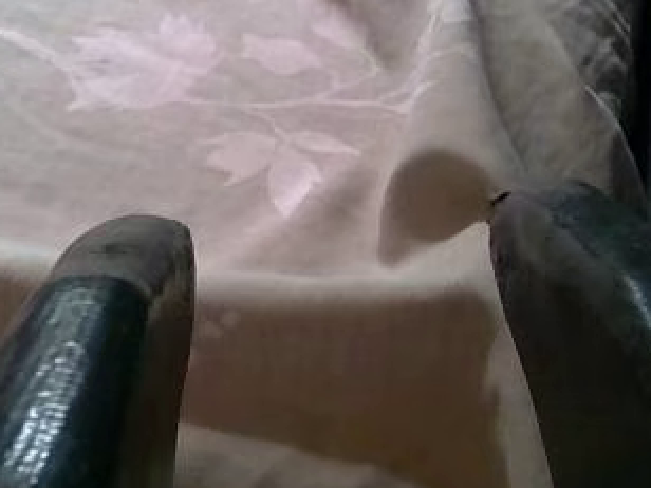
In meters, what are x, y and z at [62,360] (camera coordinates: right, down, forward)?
(-0.020, 0.009, 0.064)

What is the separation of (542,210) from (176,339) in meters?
0.041

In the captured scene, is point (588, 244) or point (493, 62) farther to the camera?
point (493, 62)

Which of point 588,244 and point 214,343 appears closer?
point 588,244

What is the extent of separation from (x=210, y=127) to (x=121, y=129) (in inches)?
1.23

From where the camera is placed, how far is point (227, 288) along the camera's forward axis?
24.1cm

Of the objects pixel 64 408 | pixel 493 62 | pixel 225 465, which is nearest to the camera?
pixel 64 408

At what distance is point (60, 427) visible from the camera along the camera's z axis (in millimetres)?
60

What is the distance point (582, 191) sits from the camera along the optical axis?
90 millimetres

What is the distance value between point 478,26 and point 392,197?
75 mm

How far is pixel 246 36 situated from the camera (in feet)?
1.058

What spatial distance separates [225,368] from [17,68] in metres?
0.153

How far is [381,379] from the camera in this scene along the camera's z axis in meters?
0.230

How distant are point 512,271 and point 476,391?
0.412ft

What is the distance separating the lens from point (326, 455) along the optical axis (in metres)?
0.233

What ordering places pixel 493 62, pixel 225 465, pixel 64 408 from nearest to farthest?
pixel 64 408 → pixel 225 465 → pixel 493 62

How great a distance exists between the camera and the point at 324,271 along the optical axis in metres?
0.251

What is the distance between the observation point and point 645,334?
0.215 feet

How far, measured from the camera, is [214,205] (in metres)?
0.275

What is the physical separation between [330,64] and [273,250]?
88mm

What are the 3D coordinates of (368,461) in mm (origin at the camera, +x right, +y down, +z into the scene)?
(11, 58, 230)

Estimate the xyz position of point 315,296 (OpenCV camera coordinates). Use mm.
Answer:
(-3, 14, 234)
